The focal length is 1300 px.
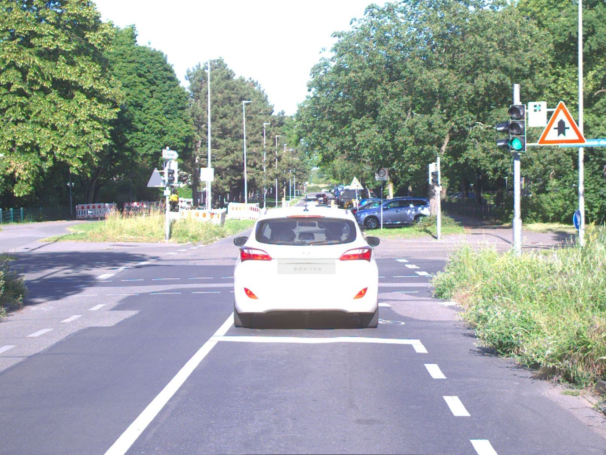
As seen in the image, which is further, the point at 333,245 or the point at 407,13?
the point at 407,13

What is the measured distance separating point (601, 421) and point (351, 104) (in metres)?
48.3

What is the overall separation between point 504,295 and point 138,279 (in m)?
11.2

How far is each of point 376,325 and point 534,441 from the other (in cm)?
686

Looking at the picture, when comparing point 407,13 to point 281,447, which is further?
point 407,13

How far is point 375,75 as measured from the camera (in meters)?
55.5

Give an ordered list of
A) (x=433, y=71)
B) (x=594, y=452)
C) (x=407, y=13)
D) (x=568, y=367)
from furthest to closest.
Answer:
(x=407, y=13), (x=433, y=71), (x=568, y=367), (x=594, y=452)

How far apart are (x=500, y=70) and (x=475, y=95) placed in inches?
130

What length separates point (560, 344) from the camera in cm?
1171

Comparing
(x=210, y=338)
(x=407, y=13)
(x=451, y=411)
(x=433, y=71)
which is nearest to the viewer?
(x=451, y=411)

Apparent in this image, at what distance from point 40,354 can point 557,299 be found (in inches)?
217

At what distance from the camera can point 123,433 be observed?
873cm

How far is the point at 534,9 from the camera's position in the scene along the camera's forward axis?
65949 mm

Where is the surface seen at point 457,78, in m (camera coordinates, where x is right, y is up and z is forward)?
(6.53, 6.23, 54.59)

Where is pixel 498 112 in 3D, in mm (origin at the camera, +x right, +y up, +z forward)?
(8877, 5198, 58824)

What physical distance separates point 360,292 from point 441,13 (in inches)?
1657

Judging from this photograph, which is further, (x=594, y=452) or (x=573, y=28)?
(x=573, y=28)

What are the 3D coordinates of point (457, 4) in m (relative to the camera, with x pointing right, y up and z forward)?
(6.80, 9.71, 56.94)

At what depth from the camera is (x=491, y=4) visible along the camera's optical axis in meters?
58.7

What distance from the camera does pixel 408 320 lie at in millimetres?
17235

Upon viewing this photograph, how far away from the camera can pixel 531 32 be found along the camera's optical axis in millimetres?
55950

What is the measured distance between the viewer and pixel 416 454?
8176 millimetres

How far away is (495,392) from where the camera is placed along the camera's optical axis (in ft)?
35.5
